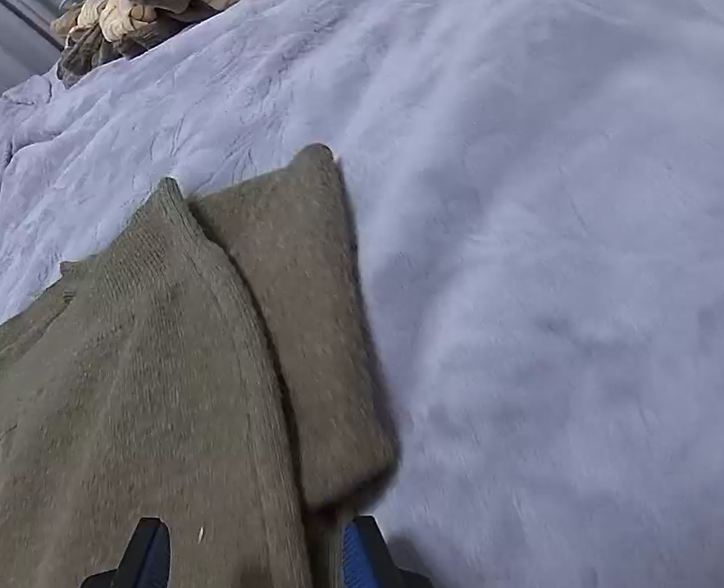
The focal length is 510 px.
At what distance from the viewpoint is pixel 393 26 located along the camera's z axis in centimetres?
24.8

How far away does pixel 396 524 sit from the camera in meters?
0.125

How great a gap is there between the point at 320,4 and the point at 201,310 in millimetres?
225

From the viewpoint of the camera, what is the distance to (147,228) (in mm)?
264

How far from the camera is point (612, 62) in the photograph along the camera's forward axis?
0.158 m

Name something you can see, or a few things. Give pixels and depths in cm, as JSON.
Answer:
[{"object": "sweater", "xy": [120, 436], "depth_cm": 18.6}]

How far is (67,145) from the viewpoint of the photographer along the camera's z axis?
0.447 m

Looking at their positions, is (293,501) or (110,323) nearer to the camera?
(293,501)

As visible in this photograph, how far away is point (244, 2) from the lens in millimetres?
427

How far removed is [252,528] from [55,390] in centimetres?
16.2

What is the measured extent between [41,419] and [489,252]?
0.229 metres

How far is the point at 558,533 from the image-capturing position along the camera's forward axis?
0.333ft

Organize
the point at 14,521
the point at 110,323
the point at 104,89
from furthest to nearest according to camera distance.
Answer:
the point at 104,89
the point at 110,323
the point at 14,521

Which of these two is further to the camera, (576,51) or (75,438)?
(75,438)

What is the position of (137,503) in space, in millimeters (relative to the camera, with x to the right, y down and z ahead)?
(-83, 77, 162)

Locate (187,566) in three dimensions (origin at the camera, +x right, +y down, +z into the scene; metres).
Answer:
(-0.055, 0.088, 0.139)

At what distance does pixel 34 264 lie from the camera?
34.0 cm

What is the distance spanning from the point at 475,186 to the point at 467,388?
6.9 centimetres
